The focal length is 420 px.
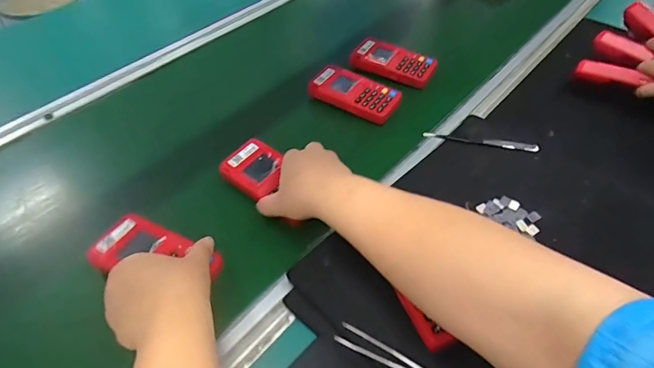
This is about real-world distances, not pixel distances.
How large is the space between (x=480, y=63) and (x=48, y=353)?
37.39 inches

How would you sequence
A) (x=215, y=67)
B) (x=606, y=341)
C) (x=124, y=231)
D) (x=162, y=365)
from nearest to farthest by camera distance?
(x=606, y=341), (x=162, y=365), (x=124, y=231), (x=215, y=67)

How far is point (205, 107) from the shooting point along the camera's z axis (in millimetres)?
1241

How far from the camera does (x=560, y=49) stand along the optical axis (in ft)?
2.045

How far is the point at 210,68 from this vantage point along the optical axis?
1199 millimetres

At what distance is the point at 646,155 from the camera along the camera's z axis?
1.631ft

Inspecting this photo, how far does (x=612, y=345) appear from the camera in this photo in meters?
0.200

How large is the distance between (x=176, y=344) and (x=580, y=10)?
798mm

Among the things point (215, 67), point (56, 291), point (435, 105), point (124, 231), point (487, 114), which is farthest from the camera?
point (215, 67)

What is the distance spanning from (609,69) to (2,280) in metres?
0.836

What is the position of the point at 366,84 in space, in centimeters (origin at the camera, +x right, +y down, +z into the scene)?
(5.5, -13.7, 57.9)

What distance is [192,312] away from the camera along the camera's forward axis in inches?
11.62

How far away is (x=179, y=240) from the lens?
1.392 feet

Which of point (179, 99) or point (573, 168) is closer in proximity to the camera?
point (573, 168)

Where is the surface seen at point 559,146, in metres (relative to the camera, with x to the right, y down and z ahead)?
(0.277, -0.044, 0.499)

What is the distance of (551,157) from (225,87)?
0.966 metres

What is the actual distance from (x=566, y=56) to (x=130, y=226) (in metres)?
0.616

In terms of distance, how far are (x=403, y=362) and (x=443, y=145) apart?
260mm

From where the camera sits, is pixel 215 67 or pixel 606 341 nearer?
pixel 606 341

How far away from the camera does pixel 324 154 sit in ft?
1.465

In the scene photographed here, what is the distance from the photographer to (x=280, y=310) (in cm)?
38.5

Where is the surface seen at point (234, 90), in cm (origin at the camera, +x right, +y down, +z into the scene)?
(-27.3, -27.6, 124.1)

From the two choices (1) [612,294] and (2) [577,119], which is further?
(2) [577,119]
